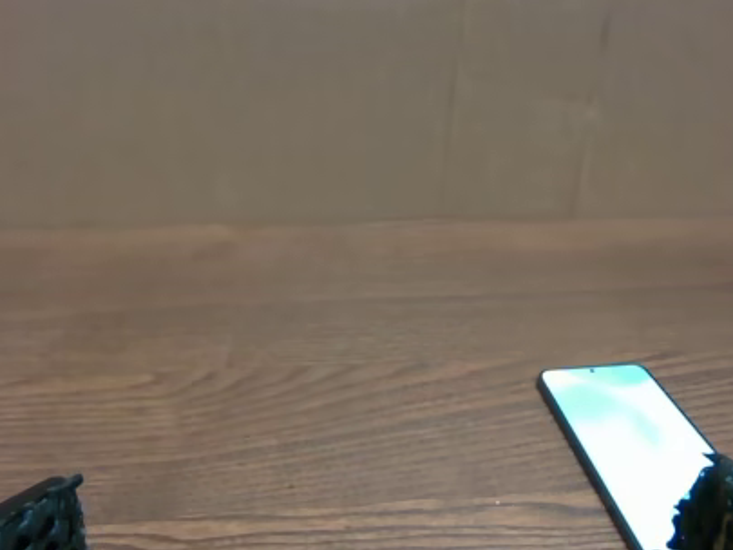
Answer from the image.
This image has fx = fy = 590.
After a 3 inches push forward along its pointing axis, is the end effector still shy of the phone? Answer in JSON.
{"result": true}
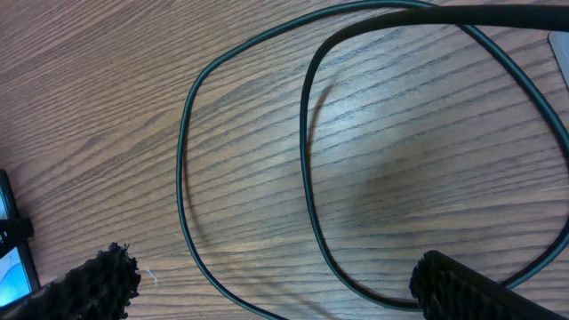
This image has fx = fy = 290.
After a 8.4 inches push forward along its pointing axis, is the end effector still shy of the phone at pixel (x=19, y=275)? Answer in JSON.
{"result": false}
